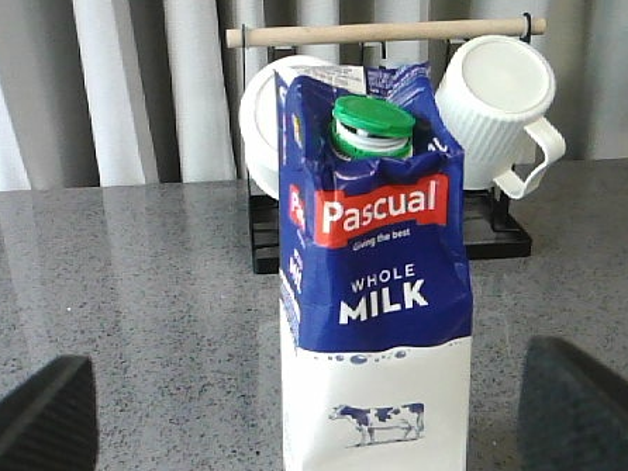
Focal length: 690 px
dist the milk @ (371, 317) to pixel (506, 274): 30.4 centimeters
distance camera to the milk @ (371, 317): 25.3 centimeters
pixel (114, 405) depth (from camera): 40.4 centimeters
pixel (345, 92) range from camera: 26.9 centimeters
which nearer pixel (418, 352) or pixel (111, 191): pixel (418, 352)
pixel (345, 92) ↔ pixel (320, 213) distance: 6.0 centimeters
